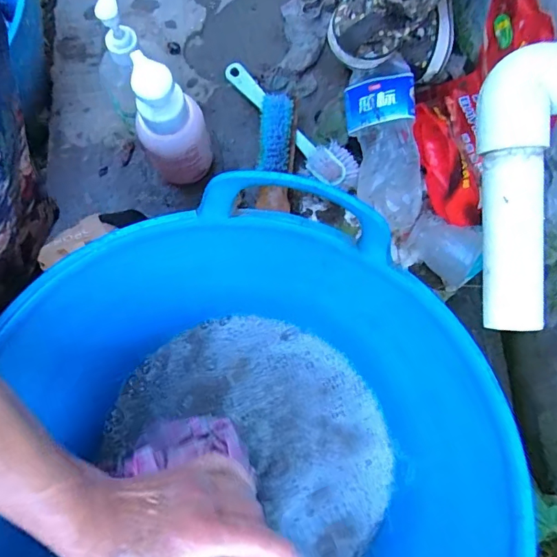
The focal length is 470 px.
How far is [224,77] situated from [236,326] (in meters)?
0.31

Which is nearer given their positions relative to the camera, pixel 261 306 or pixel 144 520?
pixel 144 520

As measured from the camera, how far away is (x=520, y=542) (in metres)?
0.31

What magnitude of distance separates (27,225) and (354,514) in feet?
1.28

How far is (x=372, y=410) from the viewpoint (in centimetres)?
46.4

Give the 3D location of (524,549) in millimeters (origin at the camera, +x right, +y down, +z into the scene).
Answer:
(159, 175, 304)

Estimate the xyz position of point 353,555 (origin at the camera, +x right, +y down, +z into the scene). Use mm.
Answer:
(70, 260, 441)

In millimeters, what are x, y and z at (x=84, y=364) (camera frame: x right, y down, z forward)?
(-176, 78, 428)

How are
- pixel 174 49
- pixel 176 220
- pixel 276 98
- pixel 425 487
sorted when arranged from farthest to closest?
pixel 174 49
pixel 276 98
pixel 425 487
pixel 176 220

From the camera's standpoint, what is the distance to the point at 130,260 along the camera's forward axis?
364 millimetres

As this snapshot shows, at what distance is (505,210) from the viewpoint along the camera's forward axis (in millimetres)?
208

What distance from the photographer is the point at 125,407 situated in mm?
479

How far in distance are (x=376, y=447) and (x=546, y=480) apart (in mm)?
183

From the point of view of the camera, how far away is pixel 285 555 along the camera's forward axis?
293 mm

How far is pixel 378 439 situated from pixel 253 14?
1.746 feet

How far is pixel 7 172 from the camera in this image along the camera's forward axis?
0.29m

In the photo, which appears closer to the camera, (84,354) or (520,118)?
(520,118)

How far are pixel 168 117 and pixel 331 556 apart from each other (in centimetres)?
43.5

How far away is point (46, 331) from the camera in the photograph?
0.37 meters

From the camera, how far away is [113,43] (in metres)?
0.44

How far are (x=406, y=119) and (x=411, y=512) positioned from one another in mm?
381

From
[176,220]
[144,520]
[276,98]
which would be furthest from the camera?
[276,98]

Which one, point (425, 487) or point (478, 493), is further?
point (425, 487)
